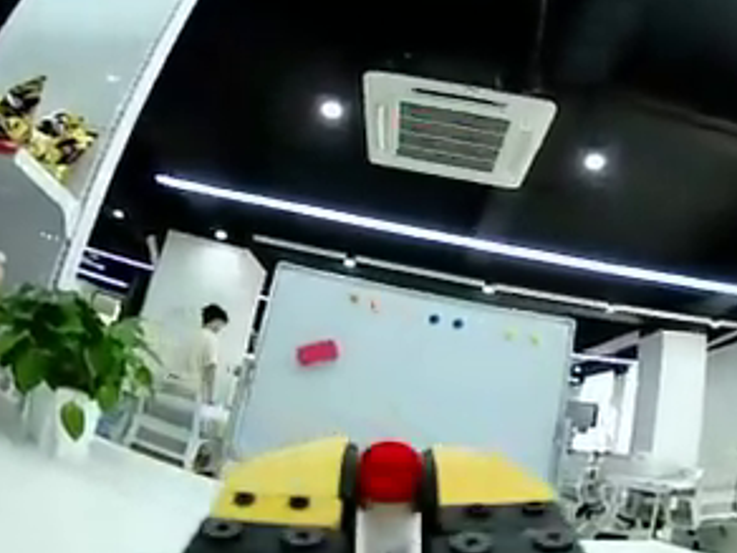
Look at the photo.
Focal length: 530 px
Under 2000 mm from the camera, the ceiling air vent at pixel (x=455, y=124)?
No.
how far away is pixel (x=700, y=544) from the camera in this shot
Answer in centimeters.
331.6 cm.
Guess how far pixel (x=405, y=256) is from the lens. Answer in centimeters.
570.6 cm.
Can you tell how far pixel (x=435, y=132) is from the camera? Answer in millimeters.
2734 mm.
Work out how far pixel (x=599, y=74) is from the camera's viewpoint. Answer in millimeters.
2777 mm.
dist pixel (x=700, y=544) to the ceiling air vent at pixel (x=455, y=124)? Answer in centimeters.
382.7 cm.
